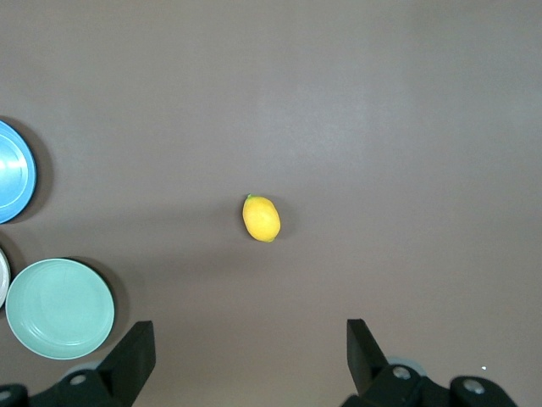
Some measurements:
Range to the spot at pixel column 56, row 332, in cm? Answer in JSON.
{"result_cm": 64.0}

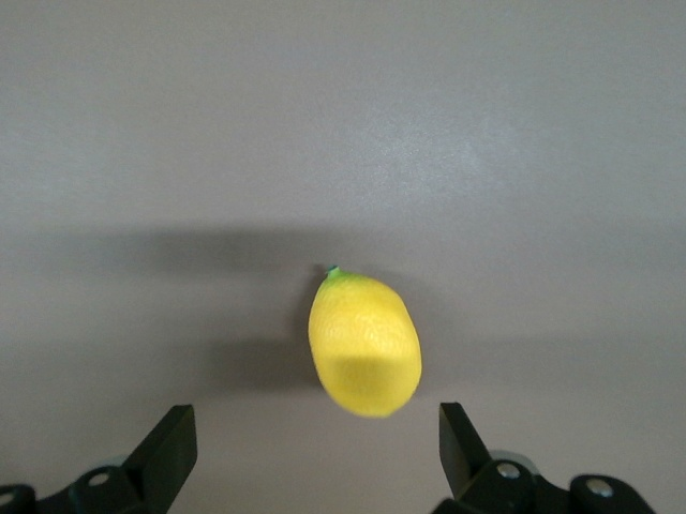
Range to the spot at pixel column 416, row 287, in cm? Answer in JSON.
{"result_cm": 26.1}

